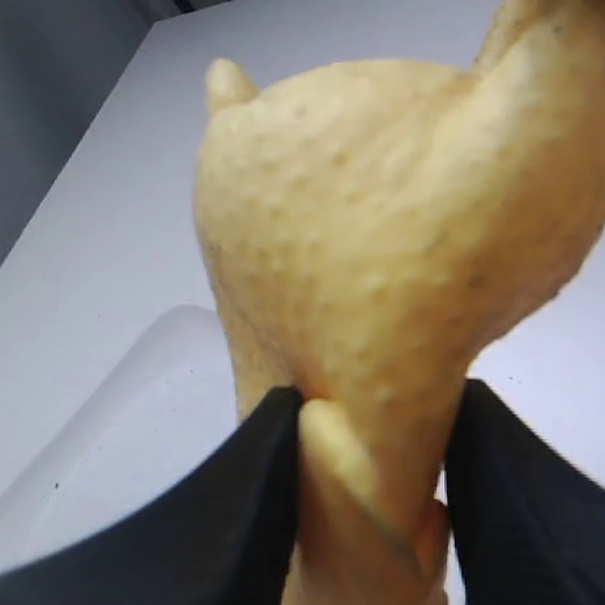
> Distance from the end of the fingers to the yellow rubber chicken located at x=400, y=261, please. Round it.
5cm
